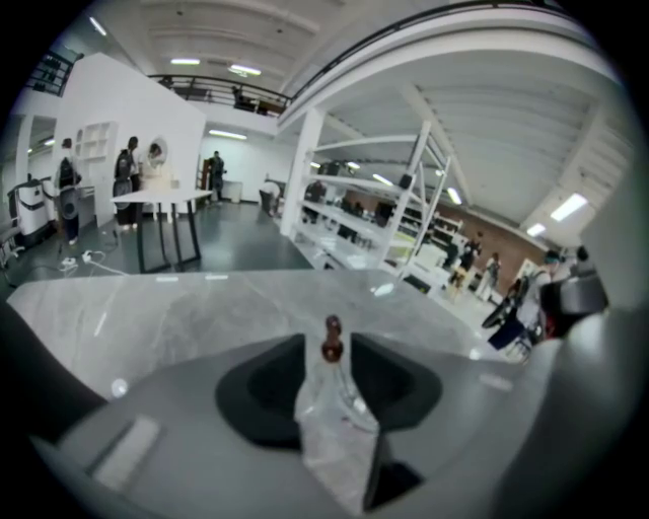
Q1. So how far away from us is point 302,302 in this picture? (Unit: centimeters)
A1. roughly 28.2 cm

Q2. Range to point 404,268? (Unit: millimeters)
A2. roughly 1513 mm

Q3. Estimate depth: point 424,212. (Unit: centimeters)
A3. roughly 119.8 cm

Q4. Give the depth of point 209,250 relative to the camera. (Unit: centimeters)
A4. roughly 162.3 cm

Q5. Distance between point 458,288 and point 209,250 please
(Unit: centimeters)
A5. roughly 477.1 cm

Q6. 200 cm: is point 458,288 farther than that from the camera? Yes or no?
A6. yes

